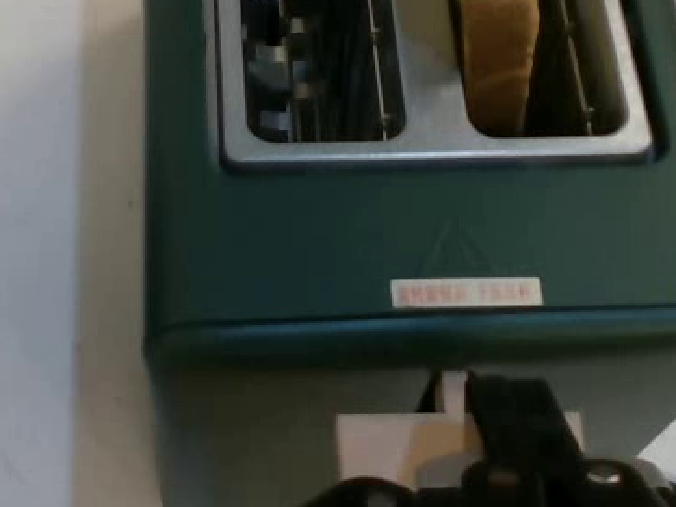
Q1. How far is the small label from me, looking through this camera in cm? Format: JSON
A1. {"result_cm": 22.2}

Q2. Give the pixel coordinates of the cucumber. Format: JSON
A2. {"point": null}

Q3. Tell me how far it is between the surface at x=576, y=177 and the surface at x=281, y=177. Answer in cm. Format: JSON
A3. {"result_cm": 6.2}

